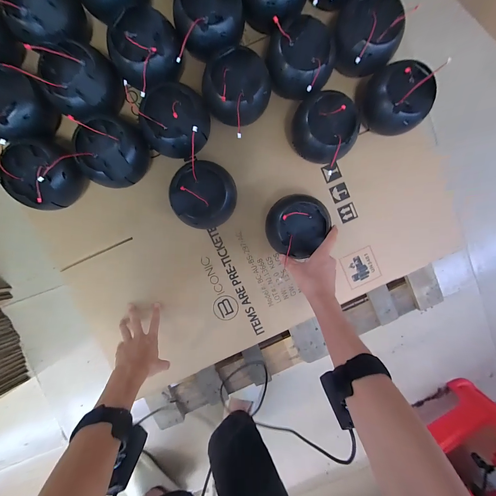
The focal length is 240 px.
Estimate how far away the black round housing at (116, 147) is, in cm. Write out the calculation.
Edge pixels: (74, 151), (150, 151)
Physical size ≈ 15.1 cm
Size in pixels = 150 - 74 = 76 px
Distance from the camera = focal length * physical size / size in pixels = 240 * 15.1 / 76 = 47.7 cm
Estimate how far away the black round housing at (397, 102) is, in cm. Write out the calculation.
Edge pixels: (358, 97), (436, 96)
Physical size ≈ 15.8 cm
Size in pixels = sqrt((436 - 358)^2 + (97 - 96)^2) = 78 px
Distance from the camera = focal length * physical size / size in pixels = 240 * 15.8 / 78 = 48.6 cm
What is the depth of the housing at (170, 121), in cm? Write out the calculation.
Edge pixels: (175, 82), (175, 158)
Physical size ≈ 14.9 cm
Size in pixels = 158 - 82 = 76 px
Distance from the camera = focal length * physical size / size in pixels = 240 * 14.9 / 76 = 47.1 cm
